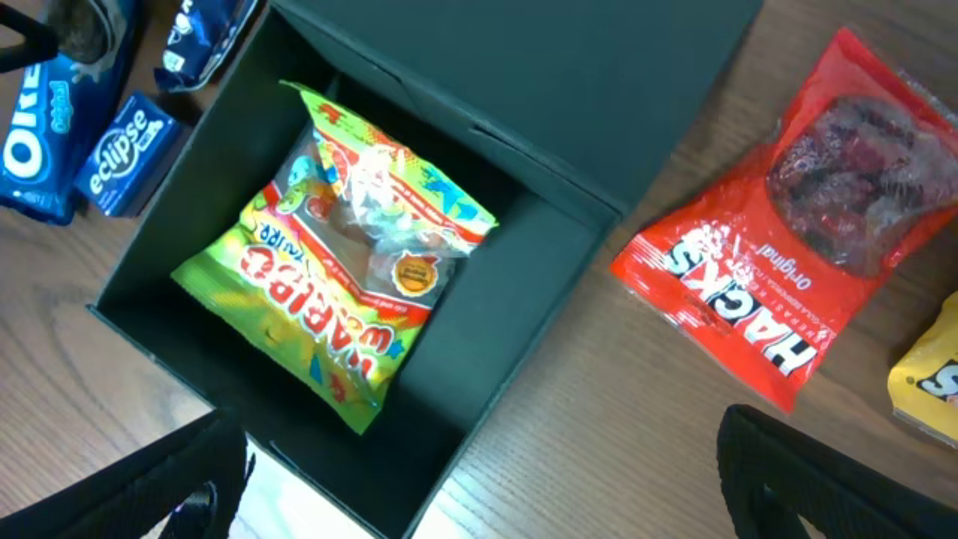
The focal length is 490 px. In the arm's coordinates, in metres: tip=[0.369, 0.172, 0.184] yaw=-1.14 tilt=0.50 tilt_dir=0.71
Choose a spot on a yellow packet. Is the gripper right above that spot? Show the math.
Yellow packet: pixel (931, 376)
Spot straight below the gripper: (524, 345)
Gap right in the picture ~ 0.199 m
Gap up in the picture ~ -0.009 m
Picture right, in the arm's axes = (cos(yaw), sin(yaw)) = (cos(-1.14), sin(-1.14)) = (0.418, -0.909)
Picture up, in the arm's axes = (-sin(yaw), cos(yaw)) = (0.909, 0.418)
Move = gap right * picture right + gap up * picture up = 0.199 * (0.418, -0.909) + (-0.009) * (0.909, 0.418) = (0.075, -0.185) m
Goal = tip + move = (0.369, 0.172) + (0.075, -0.185) = (0.444, -0.013) m
Length of the move = sqrt(0.075**2 + (-0.185)**2) = 0.200 m
Lined up (within 0.02 m)? 0.200 >= 0.02, so no
